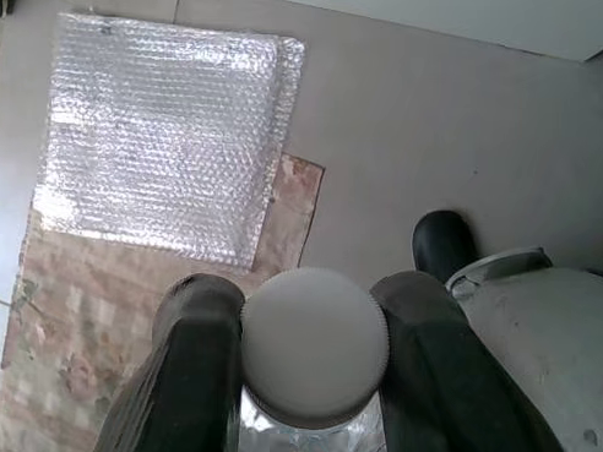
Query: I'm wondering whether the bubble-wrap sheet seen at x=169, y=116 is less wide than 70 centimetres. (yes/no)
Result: yes
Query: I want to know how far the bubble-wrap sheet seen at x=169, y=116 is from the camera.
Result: The depth of the bubble-wrap sheet seen at x=169, y=116 is 62.8 centimetres.
